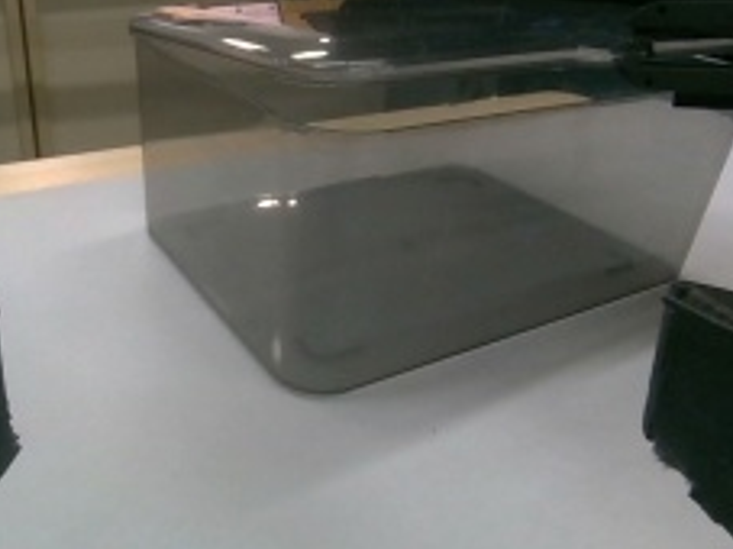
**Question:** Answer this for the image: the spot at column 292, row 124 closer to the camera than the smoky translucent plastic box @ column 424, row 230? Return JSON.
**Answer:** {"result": true}

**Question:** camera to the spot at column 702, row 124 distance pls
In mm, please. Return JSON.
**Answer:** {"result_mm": 303}

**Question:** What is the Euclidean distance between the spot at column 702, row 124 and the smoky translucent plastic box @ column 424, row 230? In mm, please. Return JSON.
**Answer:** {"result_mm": 139}

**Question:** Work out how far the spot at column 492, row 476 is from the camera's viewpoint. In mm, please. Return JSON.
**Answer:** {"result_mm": 230}

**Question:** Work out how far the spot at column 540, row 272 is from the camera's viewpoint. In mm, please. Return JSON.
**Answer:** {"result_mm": 289}

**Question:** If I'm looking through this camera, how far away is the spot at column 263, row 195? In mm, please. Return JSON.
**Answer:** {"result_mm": 230}

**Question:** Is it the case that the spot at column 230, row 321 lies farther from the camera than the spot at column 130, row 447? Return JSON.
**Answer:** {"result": true}

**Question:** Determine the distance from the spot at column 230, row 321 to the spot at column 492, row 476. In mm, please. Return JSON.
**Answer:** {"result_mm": 113}

